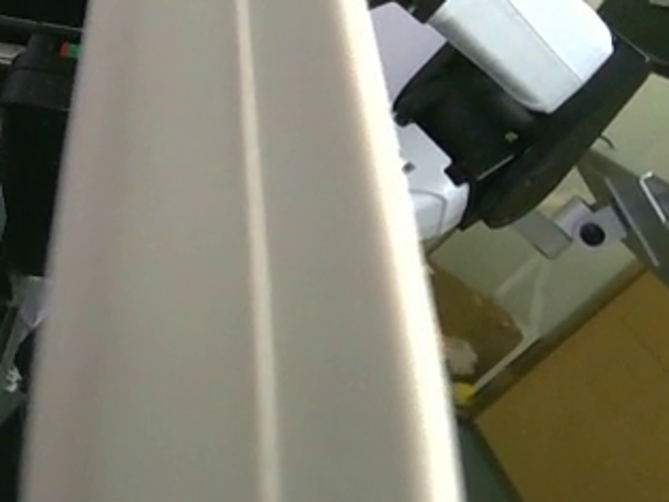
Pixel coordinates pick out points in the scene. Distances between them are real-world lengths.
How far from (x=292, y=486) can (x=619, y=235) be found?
0.89 m

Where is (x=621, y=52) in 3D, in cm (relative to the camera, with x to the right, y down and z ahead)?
(14.6, -10.3, 44.5)

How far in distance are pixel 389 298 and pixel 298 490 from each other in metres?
0.01

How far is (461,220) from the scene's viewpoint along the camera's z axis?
0.48 m

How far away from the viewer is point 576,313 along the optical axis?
3.95 meters

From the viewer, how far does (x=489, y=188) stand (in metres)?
0.47

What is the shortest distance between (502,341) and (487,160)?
3.50 metres

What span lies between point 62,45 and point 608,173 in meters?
0.71

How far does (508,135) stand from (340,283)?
0.43m

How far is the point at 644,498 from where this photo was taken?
3.47 metres

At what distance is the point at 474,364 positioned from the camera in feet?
12.81

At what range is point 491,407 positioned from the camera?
399.6 centimetres

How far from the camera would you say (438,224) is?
1.534 ft

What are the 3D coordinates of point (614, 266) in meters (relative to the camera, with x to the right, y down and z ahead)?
(1.201, 0.059, 3.864)

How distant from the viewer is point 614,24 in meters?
0.89

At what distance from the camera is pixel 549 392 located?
12.695 ft

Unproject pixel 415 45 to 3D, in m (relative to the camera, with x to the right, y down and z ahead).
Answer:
(0.071, -0.183, 0.753)
